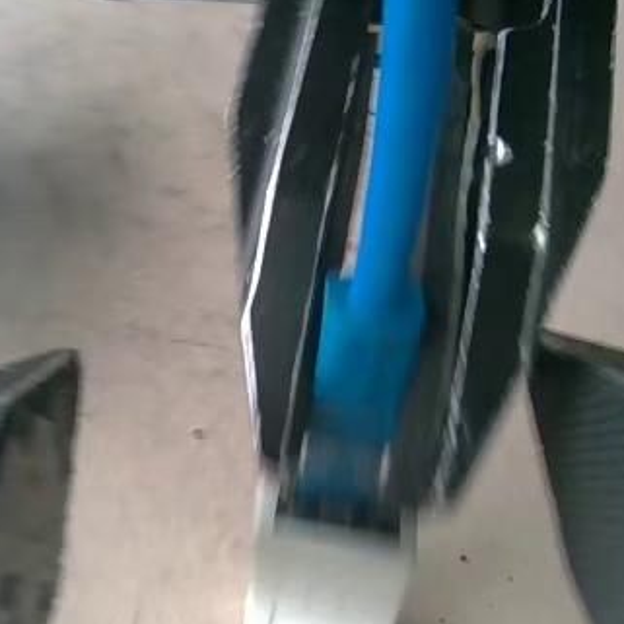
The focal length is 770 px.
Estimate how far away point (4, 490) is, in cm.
7.0
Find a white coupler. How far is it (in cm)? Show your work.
Pixel: (325, 613)
Endpoints: (247, 588), (397, 612)
Size in the image = sqrt((397 - 247)**2 + (612 - 588)**2) = 152 px
Actual size ~ 1.8 cm
Depth = focal length * actual size / size in the image = 770 * 1.8 / 152 = 9.1 cm
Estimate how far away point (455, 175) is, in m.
0.077
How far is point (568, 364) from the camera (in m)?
0.087
